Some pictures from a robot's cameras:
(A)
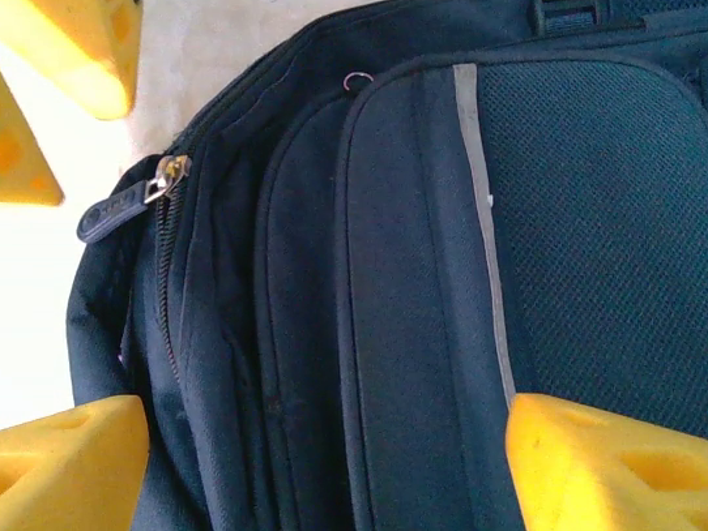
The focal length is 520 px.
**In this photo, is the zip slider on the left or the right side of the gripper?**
left

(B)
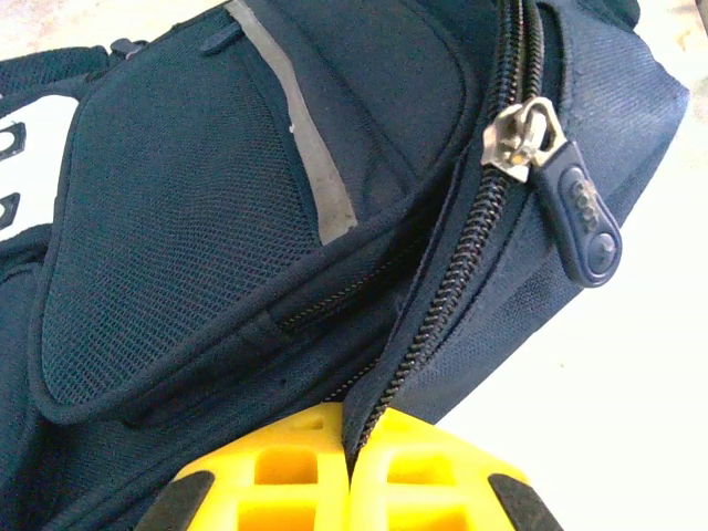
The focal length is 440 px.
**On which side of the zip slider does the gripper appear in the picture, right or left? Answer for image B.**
left

